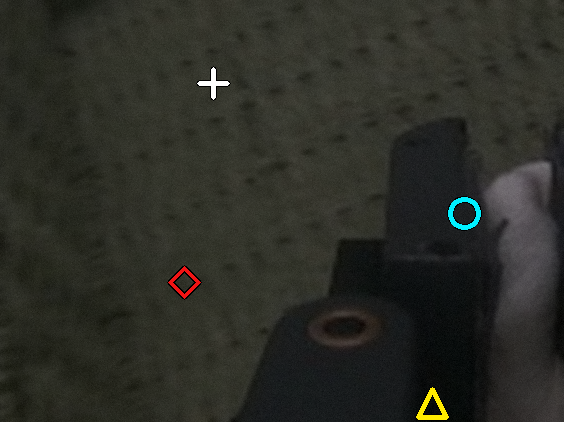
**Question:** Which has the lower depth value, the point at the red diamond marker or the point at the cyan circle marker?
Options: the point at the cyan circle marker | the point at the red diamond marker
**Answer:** the point at the cyan circle marker

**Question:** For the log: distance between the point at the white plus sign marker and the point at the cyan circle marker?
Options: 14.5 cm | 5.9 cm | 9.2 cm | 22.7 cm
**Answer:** 22.7 cm

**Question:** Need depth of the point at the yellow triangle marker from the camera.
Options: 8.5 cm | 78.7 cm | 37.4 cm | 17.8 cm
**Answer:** 8.5 cm

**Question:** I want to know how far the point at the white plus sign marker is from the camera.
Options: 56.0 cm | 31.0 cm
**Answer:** 31.0 cm

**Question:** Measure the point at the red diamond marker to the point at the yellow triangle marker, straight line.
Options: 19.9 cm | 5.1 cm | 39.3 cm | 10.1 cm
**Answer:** 19.9 cm

